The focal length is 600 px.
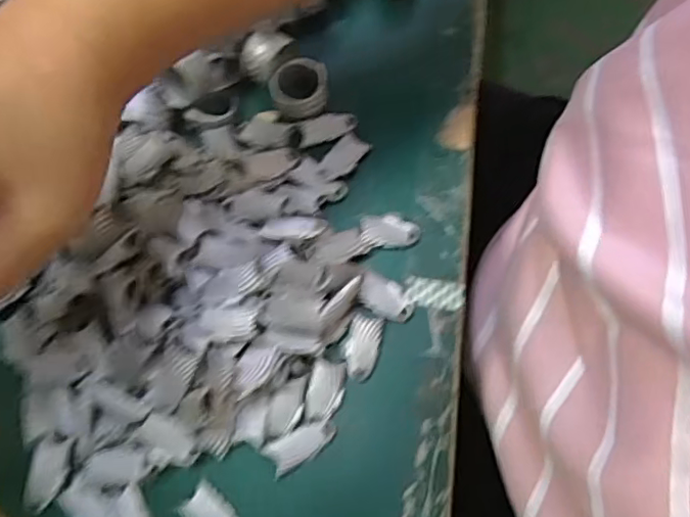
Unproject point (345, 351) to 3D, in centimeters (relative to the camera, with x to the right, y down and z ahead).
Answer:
(0.0, 4.4, 28.4)

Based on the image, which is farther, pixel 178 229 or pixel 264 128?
pixel 264 128

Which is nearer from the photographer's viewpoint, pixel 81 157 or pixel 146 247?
pixel 81 157

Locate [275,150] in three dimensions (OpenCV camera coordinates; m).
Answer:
(-0.036, -0.056, 0.314)

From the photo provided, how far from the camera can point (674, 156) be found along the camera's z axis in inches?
7.67

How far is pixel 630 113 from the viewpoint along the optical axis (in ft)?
0.67

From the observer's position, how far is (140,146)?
303 millimetres

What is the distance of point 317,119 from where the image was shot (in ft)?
1.05

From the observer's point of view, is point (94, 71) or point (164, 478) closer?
point (94, 71)

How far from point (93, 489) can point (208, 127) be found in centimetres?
18.2

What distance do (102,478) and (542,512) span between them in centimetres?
18.7

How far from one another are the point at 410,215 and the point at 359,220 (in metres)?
0.03

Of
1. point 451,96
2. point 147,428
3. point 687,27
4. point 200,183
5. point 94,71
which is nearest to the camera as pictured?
point 687,27

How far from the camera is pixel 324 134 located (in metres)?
0.32

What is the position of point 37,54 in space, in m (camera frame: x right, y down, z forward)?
(-0.094, -0.063, 0.190)

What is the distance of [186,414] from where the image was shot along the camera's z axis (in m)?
0.27

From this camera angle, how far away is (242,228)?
290mm

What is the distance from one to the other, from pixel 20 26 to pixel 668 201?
0.715 feet

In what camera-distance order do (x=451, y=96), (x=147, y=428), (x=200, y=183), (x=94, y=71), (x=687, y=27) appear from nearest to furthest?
(x=687, y=27)
(x=94, y=71)
(x=147, y=428)
(x=200, y=183)
(x=451, y=96)

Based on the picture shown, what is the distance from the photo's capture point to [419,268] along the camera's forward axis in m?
0.30

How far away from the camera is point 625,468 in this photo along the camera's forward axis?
190 mm

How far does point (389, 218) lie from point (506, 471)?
0.13 metres

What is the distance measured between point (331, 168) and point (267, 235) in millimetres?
54
